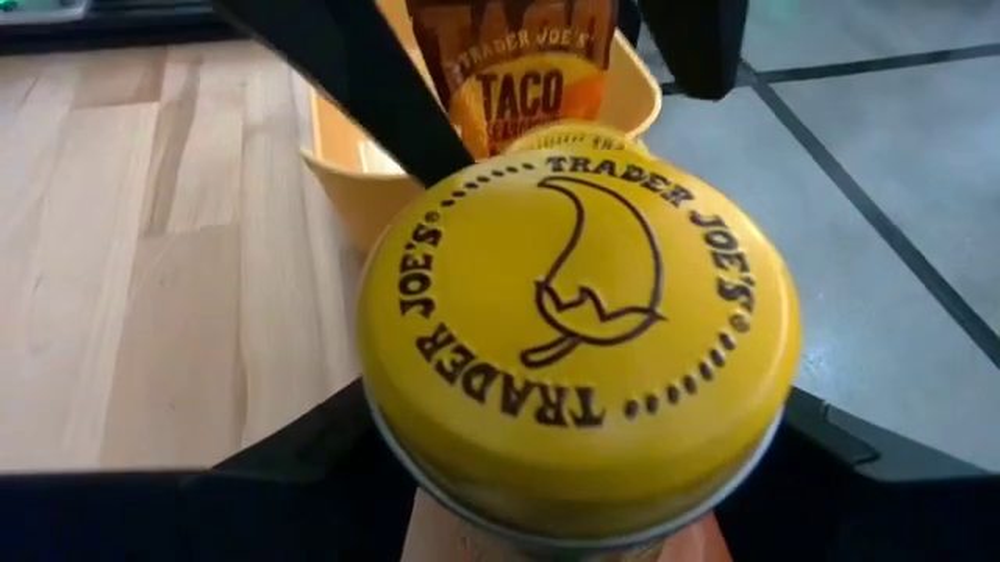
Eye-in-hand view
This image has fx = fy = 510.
Input: up or down, end-effector frame, gripper line to the yellow-lidded spice jar at pixel (577,367), how far
Output: up by 2.8 cm
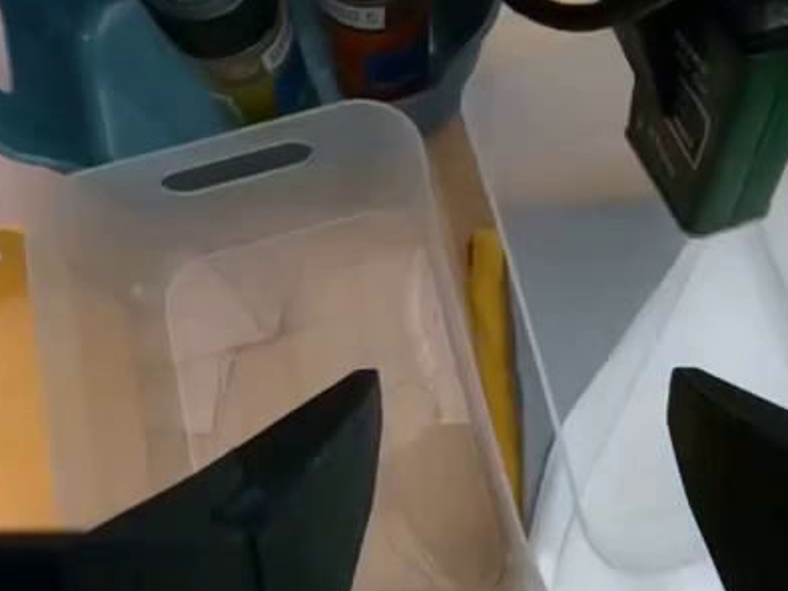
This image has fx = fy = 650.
Input: up or down, end-effector frame, gripper line to the dark green rectangular spice tin at pixel (729,94), how far
Output: up by 4.3 cm
